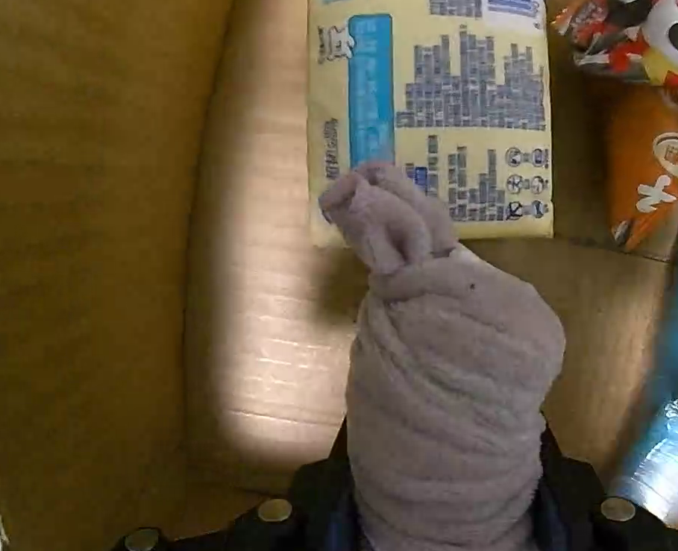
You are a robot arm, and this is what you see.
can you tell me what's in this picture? a gripper is holding a rolled-up greyish-pink cloth over a cardboard box that has a pale yellow printed pack and some colourful packaging in it.
Estimate the camera's range to the pale yellow tissue pack at (x=430, y=72). (in inches) Answer in a sentence. The camera is separated from the pale yellow tissue pack at (x=430, y=72) by 3.7 in.
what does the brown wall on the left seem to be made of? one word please cardboard
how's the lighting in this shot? it's uneven, with a bright patch on the bottom of the box and a darker left side.
